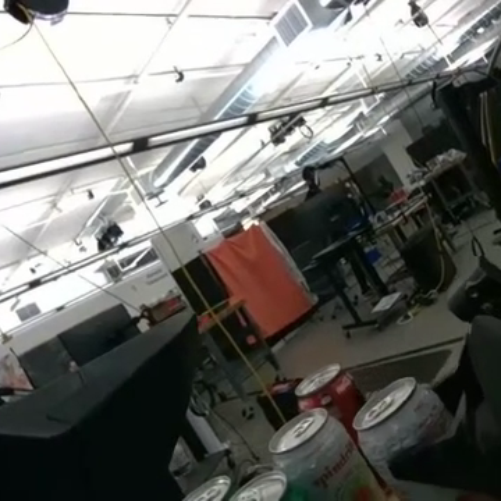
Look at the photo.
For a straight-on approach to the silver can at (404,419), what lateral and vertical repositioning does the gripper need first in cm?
6.0 cm right, then 14.5 cm down.
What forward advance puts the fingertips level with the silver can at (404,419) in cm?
14.1 cm.
